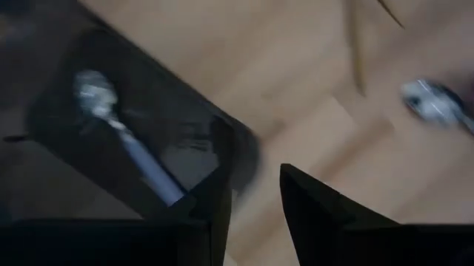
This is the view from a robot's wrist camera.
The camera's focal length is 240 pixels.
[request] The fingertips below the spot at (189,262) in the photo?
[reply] No
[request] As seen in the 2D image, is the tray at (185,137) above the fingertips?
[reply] Yes
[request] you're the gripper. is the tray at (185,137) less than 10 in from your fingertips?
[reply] Yes
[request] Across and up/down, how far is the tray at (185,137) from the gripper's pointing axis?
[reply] Left: 2.3 in, down: 0.8 in
